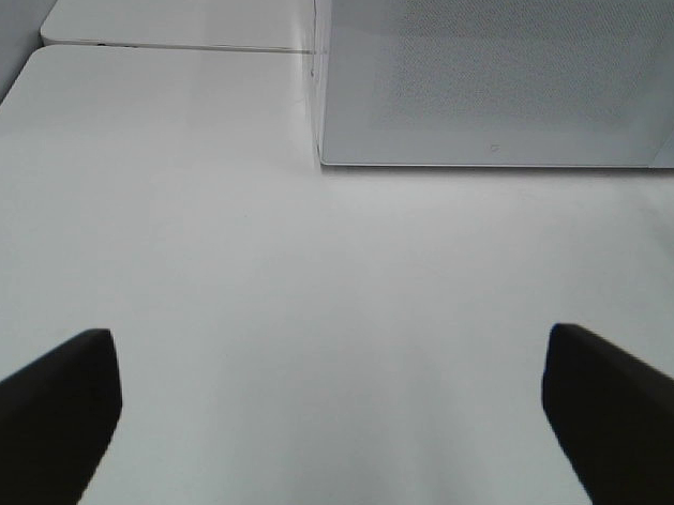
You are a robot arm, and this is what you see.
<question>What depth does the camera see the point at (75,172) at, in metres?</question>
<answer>Around 0.51 m.</answer>
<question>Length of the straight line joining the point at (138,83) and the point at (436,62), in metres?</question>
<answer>It's about 0.36 m.</answer>
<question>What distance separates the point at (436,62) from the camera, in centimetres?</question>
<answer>43 cm or so.</answer>
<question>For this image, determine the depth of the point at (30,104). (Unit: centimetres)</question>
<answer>Looks like 57 cm.</answer>
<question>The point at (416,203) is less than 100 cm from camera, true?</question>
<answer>Yes</answer>
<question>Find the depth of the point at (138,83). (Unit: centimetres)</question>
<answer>Its depth is about 61 cm.</answer>
